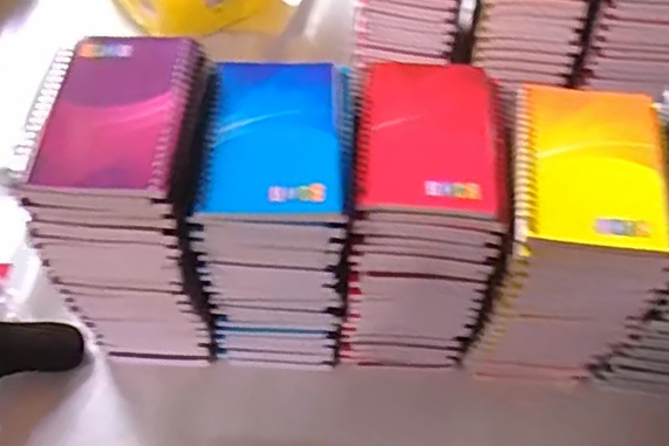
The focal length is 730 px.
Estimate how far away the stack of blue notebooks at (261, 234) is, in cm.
52.3
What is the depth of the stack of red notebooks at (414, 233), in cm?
53.2
